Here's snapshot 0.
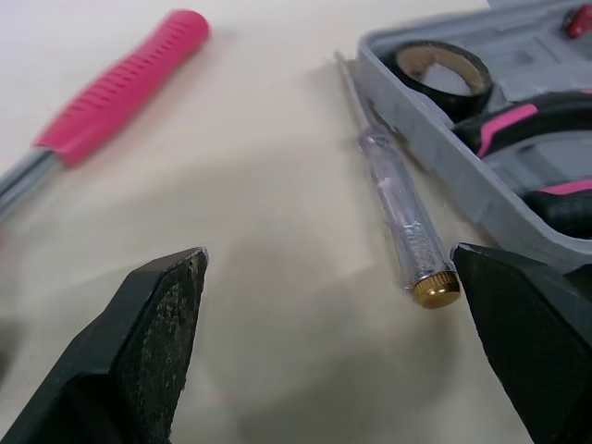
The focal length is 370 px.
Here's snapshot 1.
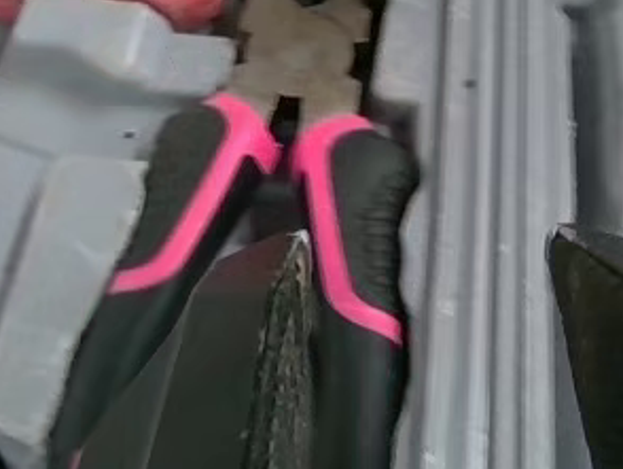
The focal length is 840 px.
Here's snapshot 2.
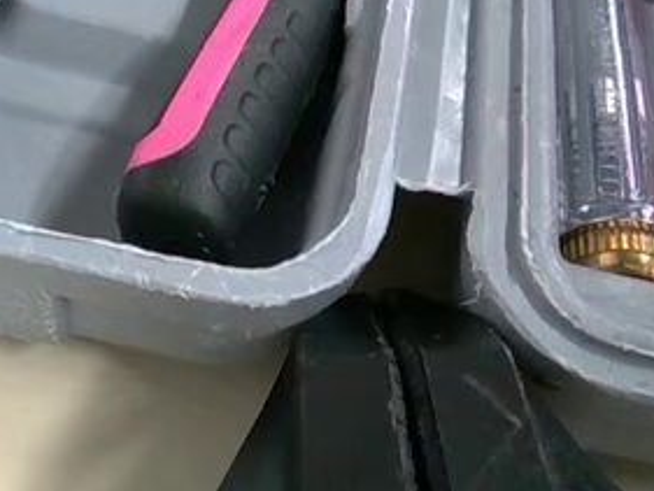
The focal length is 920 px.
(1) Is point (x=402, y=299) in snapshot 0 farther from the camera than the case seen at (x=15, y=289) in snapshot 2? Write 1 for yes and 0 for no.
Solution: 1
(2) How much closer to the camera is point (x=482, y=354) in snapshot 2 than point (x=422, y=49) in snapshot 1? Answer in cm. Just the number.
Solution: 8.3
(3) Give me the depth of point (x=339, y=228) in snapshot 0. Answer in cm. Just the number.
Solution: 12.0
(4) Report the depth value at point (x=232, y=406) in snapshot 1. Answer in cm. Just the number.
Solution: 6.6
